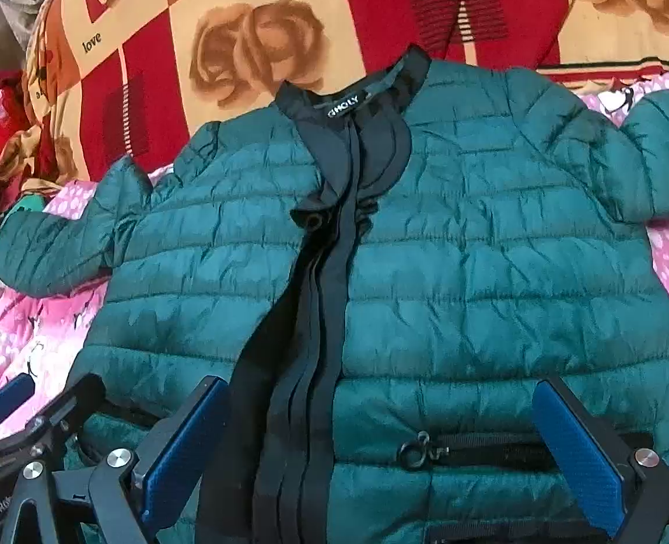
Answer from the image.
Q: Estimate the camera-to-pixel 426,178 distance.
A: around 26 centimetres
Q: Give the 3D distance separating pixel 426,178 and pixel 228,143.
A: around 24 centimetres
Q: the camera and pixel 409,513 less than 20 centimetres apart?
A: yes
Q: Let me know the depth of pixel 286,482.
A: around 14 centimetres
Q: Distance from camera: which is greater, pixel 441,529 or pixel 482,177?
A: pixel 482,177
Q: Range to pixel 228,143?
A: around 38 centimetres
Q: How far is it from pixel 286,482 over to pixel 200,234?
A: around 20 centimetres
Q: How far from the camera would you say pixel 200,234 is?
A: around 28 centimetres
